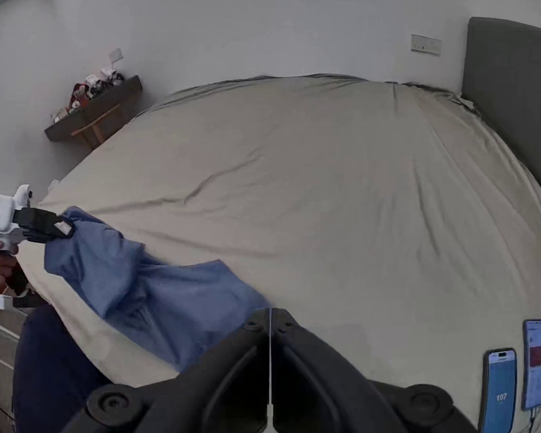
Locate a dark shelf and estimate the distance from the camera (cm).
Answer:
[96, 111], 113.9 cm

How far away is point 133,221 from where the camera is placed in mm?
487

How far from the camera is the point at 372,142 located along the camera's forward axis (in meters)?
0.571

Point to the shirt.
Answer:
(153, 283)

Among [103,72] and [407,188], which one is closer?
[407,188]

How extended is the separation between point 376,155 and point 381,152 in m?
0.026

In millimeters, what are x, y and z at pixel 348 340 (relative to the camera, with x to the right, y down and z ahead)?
(107, 169, 264)

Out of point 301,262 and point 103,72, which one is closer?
point 301,262

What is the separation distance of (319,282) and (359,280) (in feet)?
0.209

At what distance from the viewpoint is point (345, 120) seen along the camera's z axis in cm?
68.2

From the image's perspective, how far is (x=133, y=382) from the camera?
24.2cm

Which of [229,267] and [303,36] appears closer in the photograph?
[229,267]

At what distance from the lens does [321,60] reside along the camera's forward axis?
106.1 centimetres

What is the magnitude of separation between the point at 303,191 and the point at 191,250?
258 mm

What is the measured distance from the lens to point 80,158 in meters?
1.739

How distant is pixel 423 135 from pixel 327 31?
0.841 m

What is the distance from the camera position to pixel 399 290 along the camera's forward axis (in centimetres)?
29.6

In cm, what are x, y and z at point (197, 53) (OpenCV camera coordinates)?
(-47.8, -107.9, 118.3)

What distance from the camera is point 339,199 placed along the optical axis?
0.442 meters
